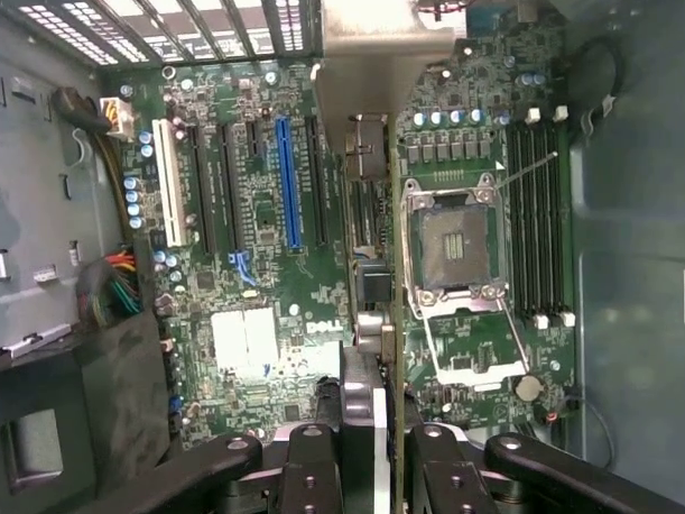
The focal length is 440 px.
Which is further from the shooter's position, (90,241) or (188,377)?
(188,377)

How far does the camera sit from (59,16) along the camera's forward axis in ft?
0.73

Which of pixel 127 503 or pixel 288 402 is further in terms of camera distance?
pixel 288 402

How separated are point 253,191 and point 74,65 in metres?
0.13

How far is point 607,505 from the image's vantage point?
0.08 metres

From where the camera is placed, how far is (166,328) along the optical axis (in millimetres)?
319

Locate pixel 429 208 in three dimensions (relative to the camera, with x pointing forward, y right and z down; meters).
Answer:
(0.320, 0.063, -0.035)

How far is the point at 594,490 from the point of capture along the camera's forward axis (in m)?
0.08

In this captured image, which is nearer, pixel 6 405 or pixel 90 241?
pixel 6 405

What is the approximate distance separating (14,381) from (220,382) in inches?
6.11

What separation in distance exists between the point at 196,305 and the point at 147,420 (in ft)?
0.28

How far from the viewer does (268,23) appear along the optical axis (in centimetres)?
25.3

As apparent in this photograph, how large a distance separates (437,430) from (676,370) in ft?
0.68

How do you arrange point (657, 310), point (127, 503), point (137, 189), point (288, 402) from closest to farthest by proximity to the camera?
point (127, 503) → point (657, 310) → point (137, 189) → point (288, 402)

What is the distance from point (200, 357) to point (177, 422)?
0.175 ft

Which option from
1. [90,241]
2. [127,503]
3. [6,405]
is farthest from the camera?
[90,241]

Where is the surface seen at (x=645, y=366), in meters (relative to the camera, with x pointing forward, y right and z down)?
(0.264, 0.183, 0.066)

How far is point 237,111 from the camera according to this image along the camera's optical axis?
1.016 ft

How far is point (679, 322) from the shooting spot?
0.23m

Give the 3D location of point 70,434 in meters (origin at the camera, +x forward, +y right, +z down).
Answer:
(0.201, -0.126, 0.082)

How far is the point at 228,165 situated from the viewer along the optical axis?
0.30 meters

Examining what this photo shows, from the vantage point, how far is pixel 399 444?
0.11 m

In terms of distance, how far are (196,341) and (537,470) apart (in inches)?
10.84
